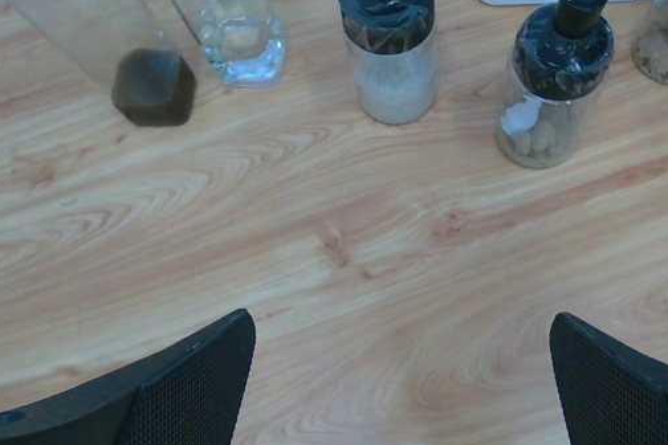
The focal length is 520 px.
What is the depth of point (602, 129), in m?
0.407
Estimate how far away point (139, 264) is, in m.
0.394
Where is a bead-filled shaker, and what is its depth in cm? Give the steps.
Pixel: (562, 53)
Opposite edges: (511, 55), (602, 86)
Span in pixels = √((602 - 511)² + (86 - 55)²) = 96 px
Actual span ≈ 5.9 cm
Depth = focal length · actual span / span in pixels = 520 · 5.9 / 96 = 32.0 cm
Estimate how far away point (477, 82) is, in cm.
42.5
